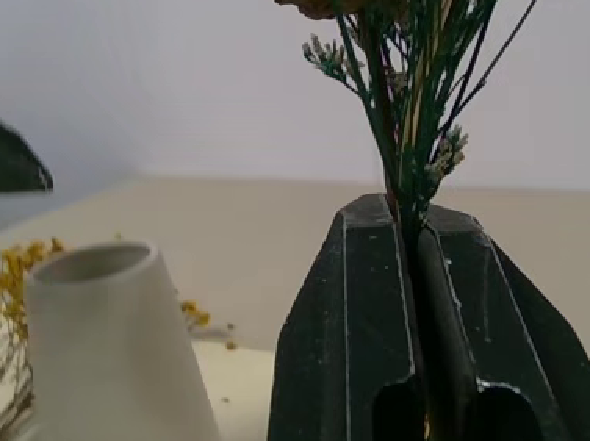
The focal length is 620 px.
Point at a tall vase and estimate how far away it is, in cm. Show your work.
Position in the image: (124, 410)
Opposite edges: (36, 401), (202, 380)
Size in the image = sqrt((202 - 36)^2 + (401 - 380)^2) = 167 px
Physical size: about 6.9 cm
Distance = focal length * physical size / size in the image = 620 * 6.9 / 167 = 25.6 cm
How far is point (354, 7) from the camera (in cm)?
9.3
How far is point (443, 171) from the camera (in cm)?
9.2
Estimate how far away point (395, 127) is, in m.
0.09
